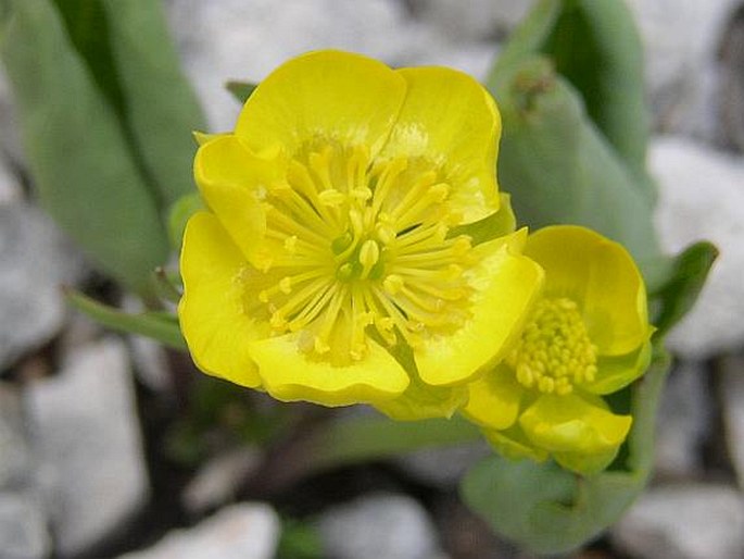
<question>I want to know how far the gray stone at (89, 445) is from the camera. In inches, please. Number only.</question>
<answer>7.1</answer>
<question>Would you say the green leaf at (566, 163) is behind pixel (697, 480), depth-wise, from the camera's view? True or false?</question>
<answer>false</answer>
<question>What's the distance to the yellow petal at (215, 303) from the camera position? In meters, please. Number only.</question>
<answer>0.127</answer>
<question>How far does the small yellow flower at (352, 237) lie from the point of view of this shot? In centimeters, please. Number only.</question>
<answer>13.1</answer>
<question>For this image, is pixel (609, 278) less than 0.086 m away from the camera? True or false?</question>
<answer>false</answer>
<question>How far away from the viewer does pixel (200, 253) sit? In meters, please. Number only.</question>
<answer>0.126</answer>
